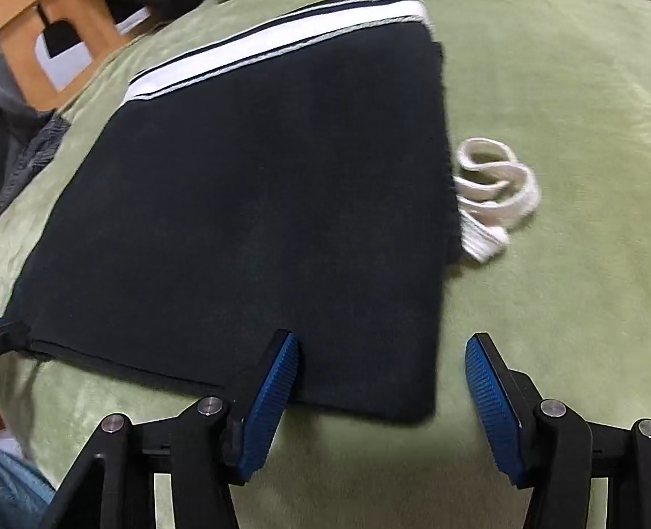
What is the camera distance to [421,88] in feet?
0.43

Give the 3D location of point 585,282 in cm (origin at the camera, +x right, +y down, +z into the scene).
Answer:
(10.5, 0.8, 11.4)

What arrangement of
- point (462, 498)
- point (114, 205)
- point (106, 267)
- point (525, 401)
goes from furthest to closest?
point (114, 205)
point (106, 267)
point (462, 498)
point (525, 401)

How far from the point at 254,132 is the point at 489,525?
195 mm

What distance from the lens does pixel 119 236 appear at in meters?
0.17

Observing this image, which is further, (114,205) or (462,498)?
(114,205)

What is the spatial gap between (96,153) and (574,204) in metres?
0.34

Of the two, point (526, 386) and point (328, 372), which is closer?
point (526, 386)

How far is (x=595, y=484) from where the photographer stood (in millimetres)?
76

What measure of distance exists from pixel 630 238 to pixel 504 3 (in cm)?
32.5

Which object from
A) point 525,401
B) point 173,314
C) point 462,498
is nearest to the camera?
point 525,401

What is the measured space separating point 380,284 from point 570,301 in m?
0.08

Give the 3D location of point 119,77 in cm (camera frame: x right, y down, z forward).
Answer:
(-43.7, -36.4, 54.7)

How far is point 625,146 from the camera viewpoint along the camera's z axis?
139 mm

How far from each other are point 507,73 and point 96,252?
29.2cm

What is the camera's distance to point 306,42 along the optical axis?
7.16 inches

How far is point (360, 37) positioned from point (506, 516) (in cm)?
22.8

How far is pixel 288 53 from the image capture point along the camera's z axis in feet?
0.61

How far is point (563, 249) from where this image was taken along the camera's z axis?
0.409 ft

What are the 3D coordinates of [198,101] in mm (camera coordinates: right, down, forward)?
(-89, -106, 206)

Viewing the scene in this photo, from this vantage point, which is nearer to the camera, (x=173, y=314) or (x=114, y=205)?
(x=173, y=314)

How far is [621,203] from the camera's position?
0.12 m

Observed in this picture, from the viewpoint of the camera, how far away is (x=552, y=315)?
113 millimetres
